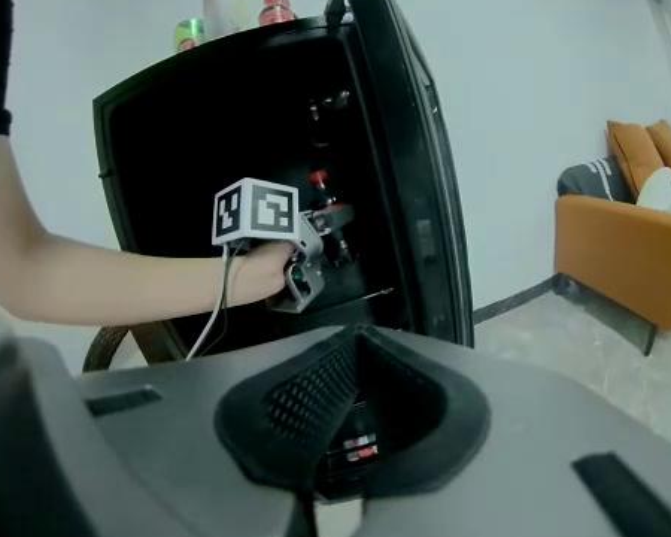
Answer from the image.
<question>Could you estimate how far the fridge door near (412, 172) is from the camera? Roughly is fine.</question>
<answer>About 19 centimeters.</answer>
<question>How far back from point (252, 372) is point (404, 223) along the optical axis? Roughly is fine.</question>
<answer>About 15 centimeters.</answer>
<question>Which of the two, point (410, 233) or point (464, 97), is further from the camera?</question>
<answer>Point (464, 97).</answer>
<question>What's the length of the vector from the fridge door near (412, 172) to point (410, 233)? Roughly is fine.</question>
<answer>About 6 centimeters.</answer>
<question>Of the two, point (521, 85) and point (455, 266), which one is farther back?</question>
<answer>Point (521, 85).</answer>
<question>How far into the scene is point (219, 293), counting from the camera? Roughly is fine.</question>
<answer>About 23 centimeters.</answer>
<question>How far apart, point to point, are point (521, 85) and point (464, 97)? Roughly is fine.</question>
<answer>About 30 centimeters.</answer>
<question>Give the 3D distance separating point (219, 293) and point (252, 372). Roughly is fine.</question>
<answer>About 18 centimeters.</answer>
